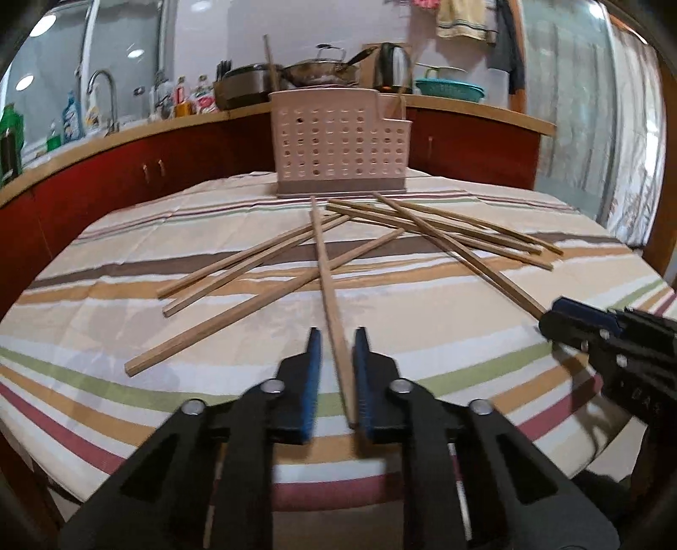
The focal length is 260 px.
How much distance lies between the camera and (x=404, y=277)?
18.2cm

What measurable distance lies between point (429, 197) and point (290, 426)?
33.9 cm

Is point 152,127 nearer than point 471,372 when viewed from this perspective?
No

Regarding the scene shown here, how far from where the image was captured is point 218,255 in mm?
210

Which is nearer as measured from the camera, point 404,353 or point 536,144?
point 404,353

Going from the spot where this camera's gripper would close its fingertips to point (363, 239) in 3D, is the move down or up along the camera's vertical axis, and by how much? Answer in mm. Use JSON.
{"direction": "up", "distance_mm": 65}

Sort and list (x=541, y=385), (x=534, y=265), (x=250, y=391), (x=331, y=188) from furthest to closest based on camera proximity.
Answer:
(x=331, y=188)
(x=534, y=265)
(x=541, y=385)
(x=250, y=391)

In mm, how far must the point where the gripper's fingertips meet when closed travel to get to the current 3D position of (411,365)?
39

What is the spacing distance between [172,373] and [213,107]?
1299 mm

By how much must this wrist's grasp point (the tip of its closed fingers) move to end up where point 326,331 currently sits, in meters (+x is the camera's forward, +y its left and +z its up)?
(0.009, 0.006, 0.003)

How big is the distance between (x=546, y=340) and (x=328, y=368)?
0.135 metres

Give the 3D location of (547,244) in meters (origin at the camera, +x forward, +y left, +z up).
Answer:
(0.218, -0.228, 0.032)

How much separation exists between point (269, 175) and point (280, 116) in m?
0.261

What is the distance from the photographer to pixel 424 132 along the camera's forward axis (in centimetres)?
63.6

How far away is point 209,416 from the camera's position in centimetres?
6.5

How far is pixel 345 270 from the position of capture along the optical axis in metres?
0.190

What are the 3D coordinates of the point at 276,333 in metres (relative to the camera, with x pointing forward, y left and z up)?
(0.139, 0.034, -0.033)

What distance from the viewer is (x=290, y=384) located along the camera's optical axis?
83 mm

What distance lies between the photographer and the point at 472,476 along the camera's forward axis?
0.160 feet

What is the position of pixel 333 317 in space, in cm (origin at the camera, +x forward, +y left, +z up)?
(14.3, 0.3, -2.4)

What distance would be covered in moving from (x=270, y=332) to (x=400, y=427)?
0.305 feet

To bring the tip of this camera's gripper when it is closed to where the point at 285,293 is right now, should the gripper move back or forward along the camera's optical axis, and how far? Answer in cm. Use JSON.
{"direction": "forward", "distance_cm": 3.6}

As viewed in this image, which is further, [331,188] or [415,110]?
[415,110]

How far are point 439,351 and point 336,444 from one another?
0.234 feet

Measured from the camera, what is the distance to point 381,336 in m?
0.136

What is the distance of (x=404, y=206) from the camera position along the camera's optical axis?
0.303 meters

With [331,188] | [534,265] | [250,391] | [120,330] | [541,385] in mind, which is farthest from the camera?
[331,188]
